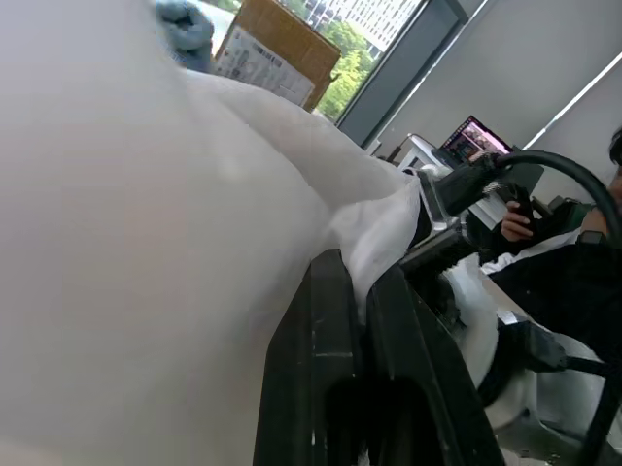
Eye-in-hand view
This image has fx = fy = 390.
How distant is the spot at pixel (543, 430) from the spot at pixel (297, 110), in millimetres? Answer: It's about 176 millimetres.
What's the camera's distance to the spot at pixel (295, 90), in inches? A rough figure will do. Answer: Looks like 19 inches.
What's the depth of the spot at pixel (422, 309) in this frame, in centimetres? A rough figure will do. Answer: I'd estimate 7 centimetres.
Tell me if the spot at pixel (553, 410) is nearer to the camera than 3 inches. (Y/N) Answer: N
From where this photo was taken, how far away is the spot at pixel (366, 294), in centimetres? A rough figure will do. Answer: Maybe 7 centimetres.
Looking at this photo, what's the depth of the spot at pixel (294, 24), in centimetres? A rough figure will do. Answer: It's roughly 45 centimetres from the lens.
